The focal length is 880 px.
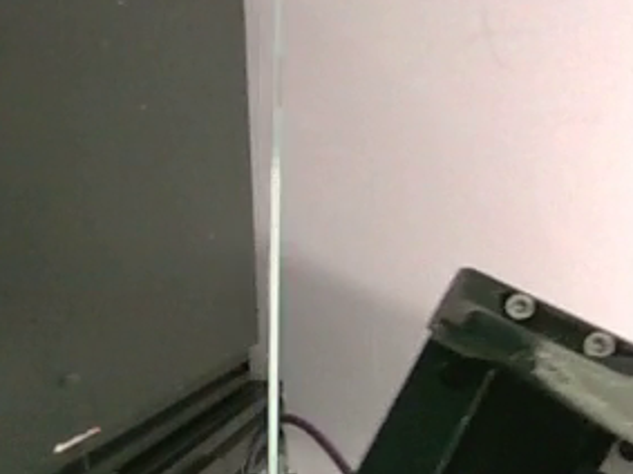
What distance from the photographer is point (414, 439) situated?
9.12 inches

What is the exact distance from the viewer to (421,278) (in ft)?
2.520

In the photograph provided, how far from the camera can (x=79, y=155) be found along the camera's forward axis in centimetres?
41.4

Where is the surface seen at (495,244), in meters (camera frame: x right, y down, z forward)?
(0.150, 0.006, 0.754)

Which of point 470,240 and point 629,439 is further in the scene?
point 470,240

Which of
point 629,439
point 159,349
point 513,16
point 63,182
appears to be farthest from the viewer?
point 513,16

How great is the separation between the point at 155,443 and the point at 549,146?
416mm

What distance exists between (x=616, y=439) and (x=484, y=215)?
550mm

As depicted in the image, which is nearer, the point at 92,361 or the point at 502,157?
the point at 92,361

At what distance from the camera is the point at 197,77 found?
0.589 metres

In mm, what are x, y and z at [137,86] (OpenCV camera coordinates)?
(-101, -85, 487)

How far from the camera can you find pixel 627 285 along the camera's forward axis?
2.408 feet

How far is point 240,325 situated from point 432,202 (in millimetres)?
208

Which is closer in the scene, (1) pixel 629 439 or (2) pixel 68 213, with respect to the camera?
(1) pixel 629 439

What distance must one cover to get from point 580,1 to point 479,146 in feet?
0.471

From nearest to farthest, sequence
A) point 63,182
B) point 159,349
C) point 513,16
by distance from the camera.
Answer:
point 63,182, point 159,349, point 513,16

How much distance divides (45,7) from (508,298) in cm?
25.9

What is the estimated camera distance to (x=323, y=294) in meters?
0.786

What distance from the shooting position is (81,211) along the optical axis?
41.5 centimetres

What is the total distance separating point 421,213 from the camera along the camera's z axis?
76.6 centimetres

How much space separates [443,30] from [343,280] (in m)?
0.233

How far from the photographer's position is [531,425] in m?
0.225

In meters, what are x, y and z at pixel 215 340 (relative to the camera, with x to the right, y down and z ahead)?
(-0.071, 0.072, 0.611)
